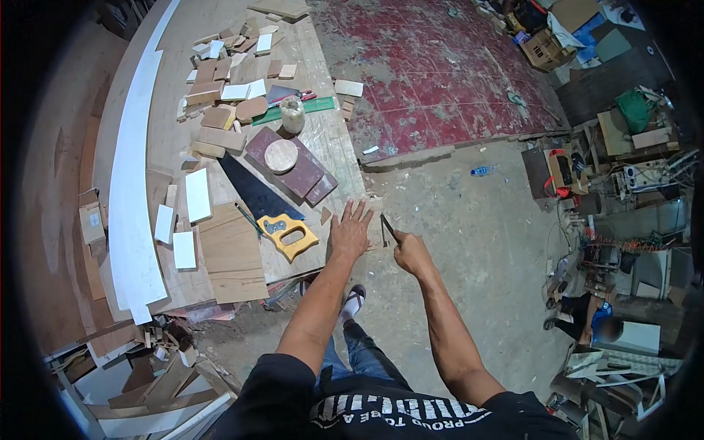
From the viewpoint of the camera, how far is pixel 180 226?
0.503 m

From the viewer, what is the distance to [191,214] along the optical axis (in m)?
0.501

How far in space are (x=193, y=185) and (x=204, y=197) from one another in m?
0.060

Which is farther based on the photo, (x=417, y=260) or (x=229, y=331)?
(x=229, y=331)

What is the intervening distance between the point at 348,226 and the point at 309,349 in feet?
1.053

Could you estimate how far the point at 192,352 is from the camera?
101.2 centimetres

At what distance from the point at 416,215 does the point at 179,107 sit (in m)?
1.376

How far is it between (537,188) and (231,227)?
7.369 ft

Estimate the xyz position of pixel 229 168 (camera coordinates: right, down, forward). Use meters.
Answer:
(-0.389, -0.170, 0.551)

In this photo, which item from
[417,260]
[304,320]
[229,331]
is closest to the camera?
[304,320]

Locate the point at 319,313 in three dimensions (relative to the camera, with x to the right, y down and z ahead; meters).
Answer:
(-0.069, 0.134, 0.329)

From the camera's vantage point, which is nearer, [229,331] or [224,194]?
[224,194]

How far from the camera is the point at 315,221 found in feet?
1.965

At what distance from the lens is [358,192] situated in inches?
24.67

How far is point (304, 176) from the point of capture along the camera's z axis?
1.844 ft

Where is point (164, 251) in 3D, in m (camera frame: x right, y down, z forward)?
(-0.619, 0.075, 0.490)

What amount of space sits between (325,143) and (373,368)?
27.26 inches

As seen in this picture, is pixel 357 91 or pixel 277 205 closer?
pixel 277 205

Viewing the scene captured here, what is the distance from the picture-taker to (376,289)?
135.7 cm

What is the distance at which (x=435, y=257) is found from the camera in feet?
4.793

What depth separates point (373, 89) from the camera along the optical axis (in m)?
1.276

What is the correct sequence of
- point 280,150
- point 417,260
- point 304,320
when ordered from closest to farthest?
1. point 304,320
2. point 417,260
3. point 280,150

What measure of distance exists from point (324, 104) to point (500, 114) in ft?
5.401
